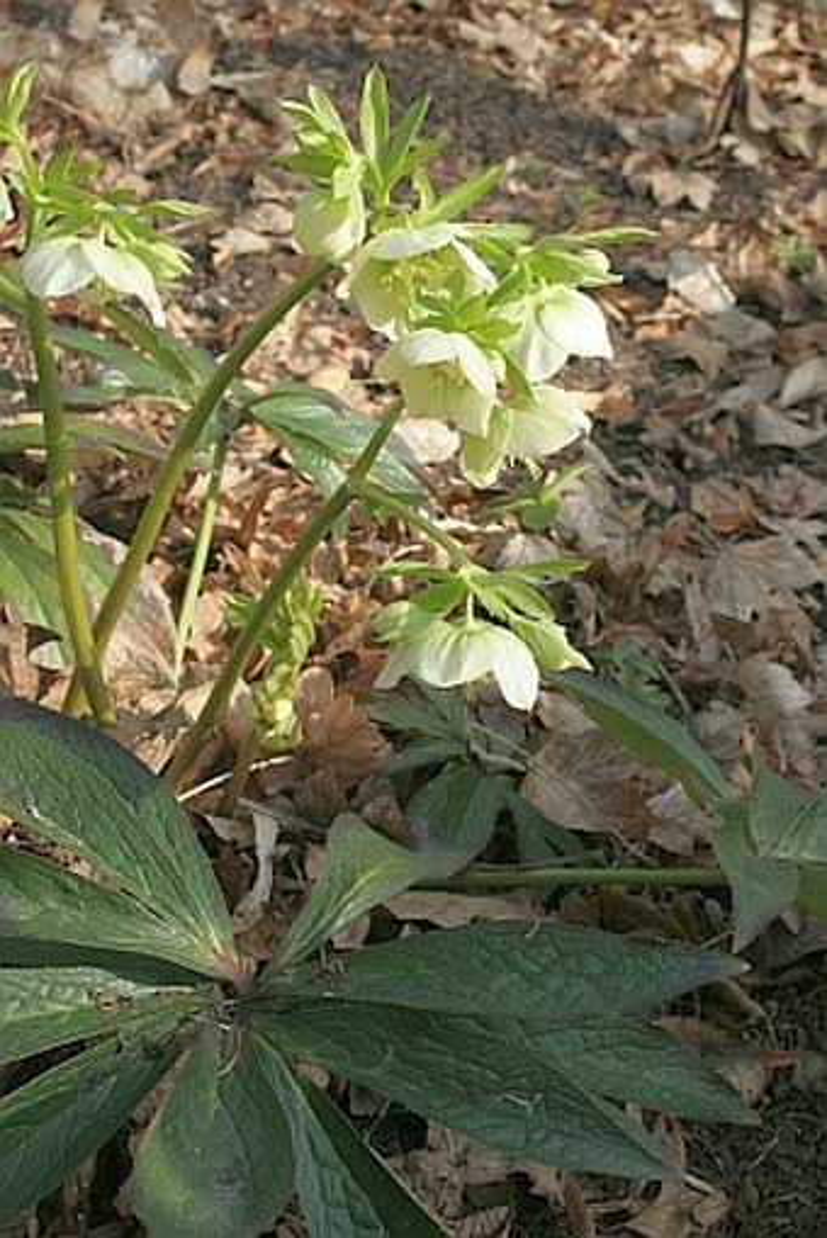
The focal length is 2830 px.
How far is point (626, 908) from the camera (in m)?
1.173
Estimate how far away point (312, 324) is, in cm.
154.8
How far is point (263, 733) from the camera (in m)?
1.133
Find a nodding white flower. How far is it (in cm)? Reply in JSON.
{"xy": [465, 660], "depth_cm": 97.4}
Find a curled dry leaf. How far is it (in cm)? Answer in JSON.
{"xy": [336, 730], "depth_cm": 120.1}
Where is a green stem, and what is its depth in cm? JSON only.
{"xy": [183, 458], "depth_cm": 105.2}
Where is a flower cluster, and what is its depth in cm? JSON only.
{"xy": [458, 363], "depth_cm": 93.4}
